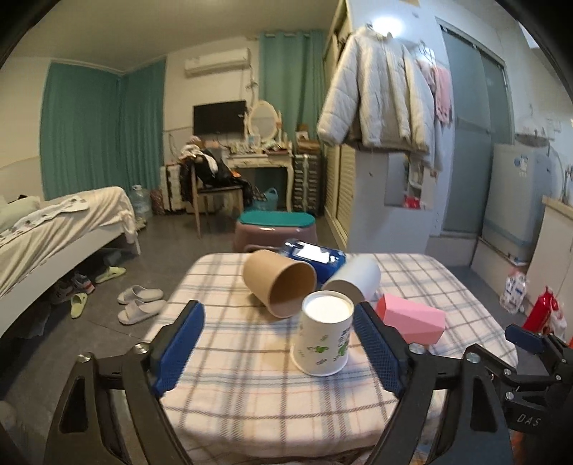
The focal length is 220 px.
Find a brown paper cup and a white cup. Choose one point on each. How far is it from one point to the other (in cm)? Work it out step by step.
Brown paper cup: pixel (281, 296), depth ≈ 35.7 cm
White cup: pixel (319, 351), depth ≈ 20.7 cm
Gap in the image plane ≈ 4.5 cm
Depth gap = 35.7 - 20.7 = 15.0 cm
Distance = √(gap in the image plane² + depth gap²) = √(4.5² + 15.0²) = 15.7 cm
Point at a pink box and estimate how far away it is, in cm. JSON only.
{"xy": [420, 323], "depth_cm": 22.0}
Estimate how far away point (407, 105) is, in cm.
82.6
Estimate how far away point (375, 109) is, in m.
0.844
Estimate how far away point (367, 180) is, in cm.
118.2
